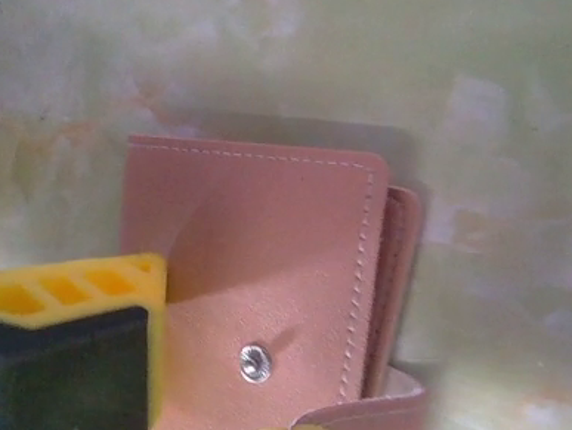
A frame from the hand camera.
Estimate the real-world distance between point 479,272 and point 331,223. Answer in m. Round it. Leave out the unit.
0.03

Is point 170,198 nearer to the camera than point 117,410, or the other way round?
point 117,410

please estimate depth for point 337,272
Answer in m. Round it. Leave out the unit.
0.13

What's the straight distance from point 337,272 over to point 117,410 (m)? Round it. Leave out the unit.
0.05

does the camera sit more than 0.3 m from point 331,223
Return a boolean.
false

